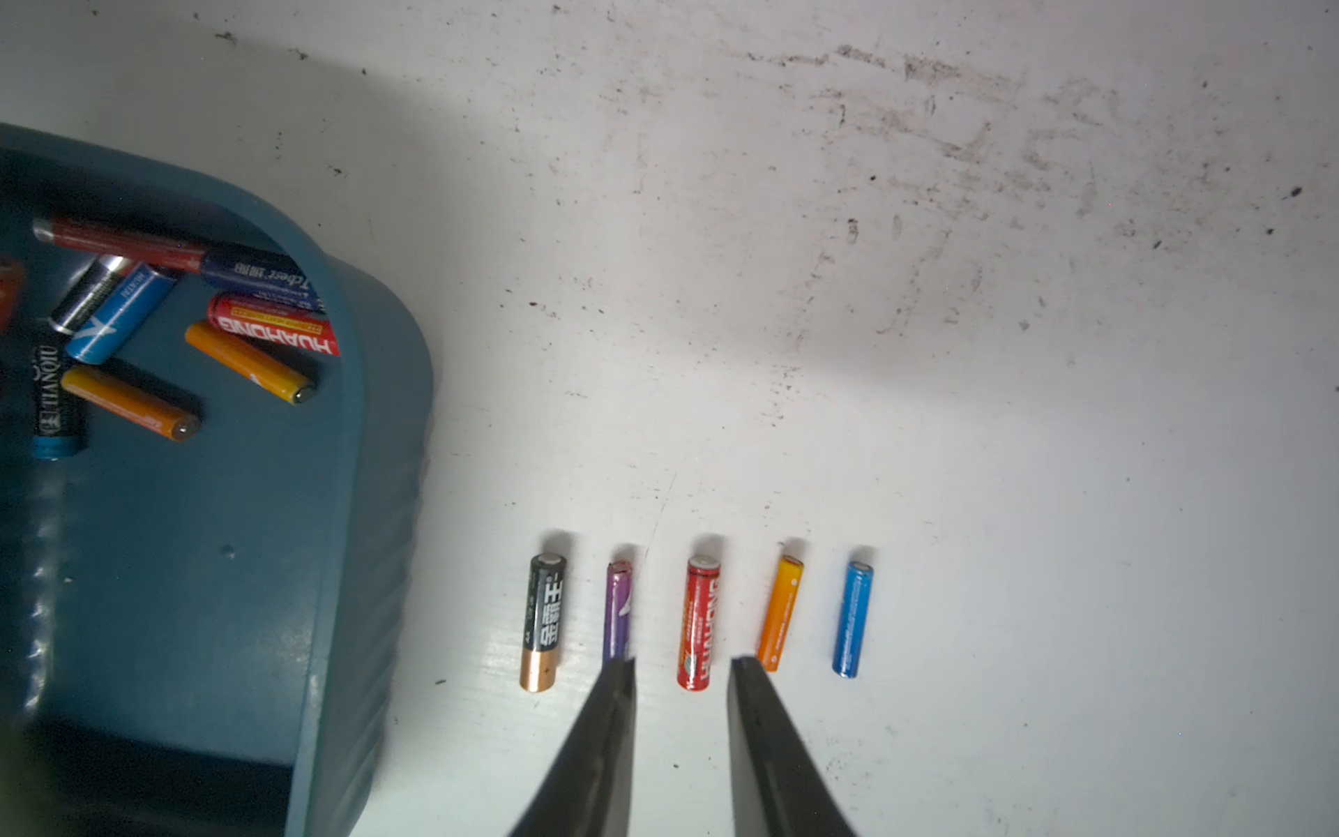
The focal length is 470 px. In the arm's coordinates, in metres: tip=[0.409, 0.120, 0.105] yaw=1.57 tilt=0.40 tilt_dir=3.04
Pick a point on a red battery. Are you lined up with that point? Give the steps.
Red battery: pixel (704, 568)
Going straight down, the gripper lands at: (662, 533)
Error right in the image ≈ 0.016 m
Error up in the image ≈ -0.010 m
Image right, in the arm's axes = (cos(yaw), sin(yaw)) = (cos(1.57), sin(1.57)) = (0.001, 1.000)
Image up, in the arm's axes = (-sin(yaw), cos(yaw)) = (-1.000, 0.001)
Move = error right × image right + error up × image up = 0.016 × (0.001, 1.000) + (-0.010) × (-1.000, 0.001) = (0.010, 0.016) m
New position = tip + move = (0.409, 0.120) + (0.010, 0.016) = (0.419, 0.136) m
Length of the move = √(0.010² + 0.016²) = 0.019 m
Lined up (within 0.02 m)? 0.019 < 0.02, so yes
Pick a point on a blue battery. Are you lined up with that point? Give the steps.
Blue battery: pixel (858, 570)
Going straight down, the gripper lands at: (662, 533)
Error right in the image ≈ 0.078 m
Error up in the image ≈ -0.013 m
Image right, in the arm's axes = (cos(yaw), sin(yaw)) = (cos(1.57), sin(1.57)) = (0.001, 1.000)
Image up, in the arm's axes = (-sin(yaw), cos(yaw)) = (-1.000, 0.001)
Move = error right × image right + error up × image up = 0.078 × (0.001, 1.000) + (-0.013) × (-1.000, 0.001) = (0.013, 0.078) m
New position = tip + move = (0.409, 0.120) + (0.013, 0.078) = (0.422, 0.198) m
Length of the move = √(0.013² + 0.078²) = 0.079 m
Lined up (within 0.02 m)? 0.079 ≥ 0.02, so no
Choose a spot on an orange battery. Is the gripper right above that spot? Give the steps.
Orange battery: pixel (225, 347)
Going straight down, the gripper lands at: (662, 533)
Error right in the image ≈ -0.158 m
Error up in the image ≈ 0.068 m
Image right, in the arm's axes = (cos(yaw), sin(yaw)) = (cos(1.57), sin(1.57)) = (0.001, 1.000)
Image up, in the arm's axes = (-sin(yaw), cos(yaw)) = (-1.000, 0.001)
Move = error right × image right + error up × image up = -0.158 × (0.001, 1.000) + 0.068 × (-1.000, 0.001) = (-0.068, -0.158) m
New position = tip + move = (0.409, 0.120) + (-0.068, -0.158) = (0.341, -0.038) m
Length of the move = √((-0.068)² + (-0.158)²) = 0.172 m
Lined up (within 0.02 m)? 0.172 ≥ 0.02, so no
